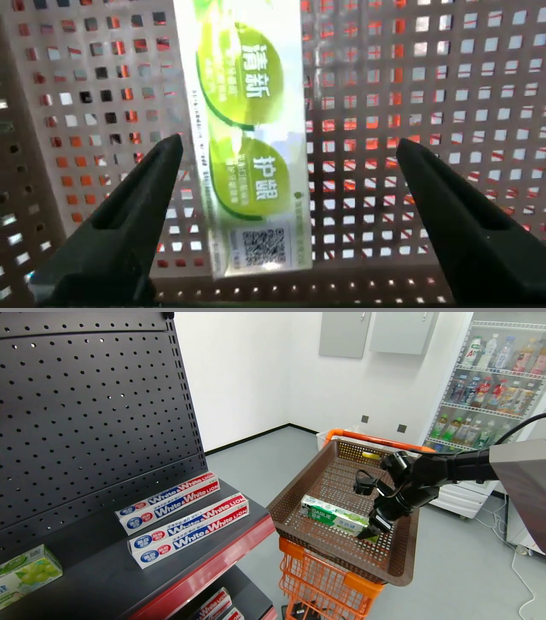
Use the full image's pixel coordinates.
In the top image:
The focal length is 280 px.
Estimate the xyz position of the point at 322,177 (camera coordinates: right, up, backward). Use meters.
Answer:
(0.027, -0.012, -0.150)

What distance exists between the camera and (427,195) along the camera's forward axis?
0.098 meters

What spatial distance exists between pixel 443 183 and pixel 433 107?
0.213 feet

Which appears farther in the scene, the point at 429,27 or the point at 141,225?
the point at 429,27

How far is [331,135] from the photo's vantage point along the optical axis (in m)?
0.144

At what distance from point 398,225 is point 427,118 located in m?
0.062

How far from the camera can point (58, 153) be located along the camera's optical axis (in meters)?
0.149

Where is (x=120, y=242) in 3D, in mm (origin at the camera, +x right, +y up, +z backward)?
(-37, -21, -68)

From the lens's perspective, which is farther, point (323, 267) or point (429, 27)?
point (323, 267)

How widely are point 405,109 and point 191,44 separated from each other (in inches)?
4.27

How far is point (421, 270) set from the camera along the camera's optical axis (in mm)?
162

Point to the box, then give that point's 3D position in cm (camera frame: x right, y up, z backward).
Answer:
(247,128), at (-0.8, 0.8, -8.7)

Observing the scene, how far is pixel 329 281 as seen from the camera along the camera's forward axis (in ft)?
0.529

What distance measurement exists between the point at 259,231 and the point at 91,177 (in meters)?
0.111

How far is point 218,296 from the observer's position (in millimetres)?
159

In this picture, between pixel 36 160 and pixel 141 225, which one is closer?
pixel 141 225

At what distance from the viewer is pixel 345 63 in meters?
0.134

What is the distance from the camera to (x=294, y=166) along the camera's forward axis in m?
0.092
